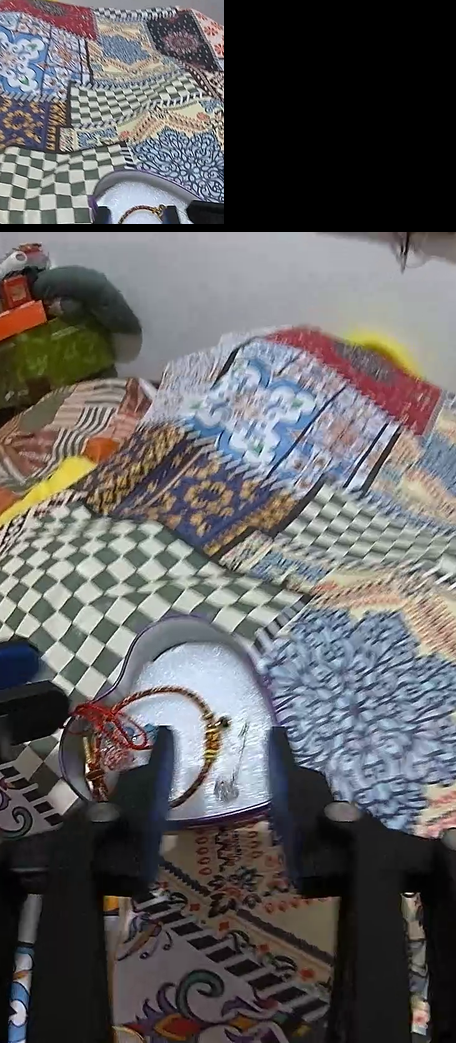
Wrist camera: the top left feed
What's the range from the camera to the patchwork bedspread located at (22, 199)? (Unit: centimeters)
Approx. 21.4 centimeters

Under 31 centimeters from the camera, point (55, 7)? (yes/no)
No

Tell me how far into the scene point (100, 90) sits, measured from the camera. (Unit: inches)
Approx. 16.9 inches

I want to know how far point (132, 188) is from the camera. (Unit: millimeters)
Approx. 212 millimeters

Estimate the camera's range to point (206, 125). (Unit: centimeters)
Approx. 30.5 centimeters

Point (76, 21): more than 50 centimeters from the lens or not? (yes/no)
Yes

